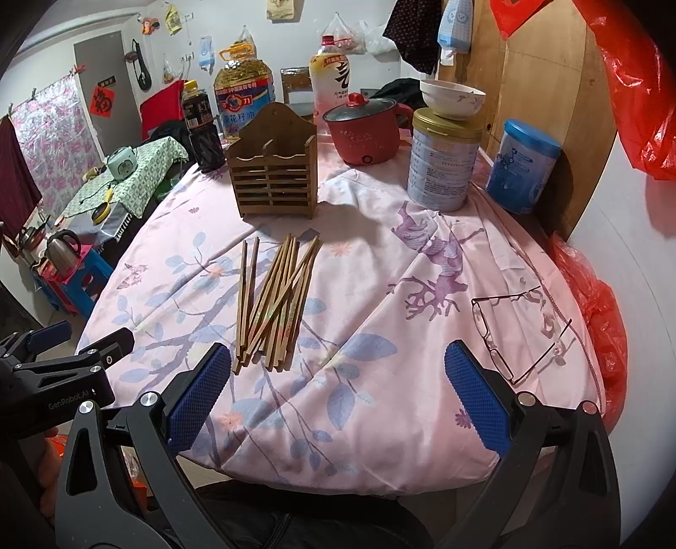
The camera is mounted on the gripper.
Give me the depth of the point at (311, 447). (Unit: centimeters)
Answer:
Around 21.3 cm
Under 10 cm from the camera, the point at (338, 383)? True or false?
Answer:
False
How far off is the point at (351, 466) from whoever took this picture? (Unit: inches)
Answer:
Around 8.0 in
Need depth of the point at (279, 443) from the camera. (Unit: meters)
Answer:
Around 0.215 m
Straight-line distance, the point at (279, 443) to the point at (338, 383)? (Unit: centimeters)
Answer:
Around 9.3 cm
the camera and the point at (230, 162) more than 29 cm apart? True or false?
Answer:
True
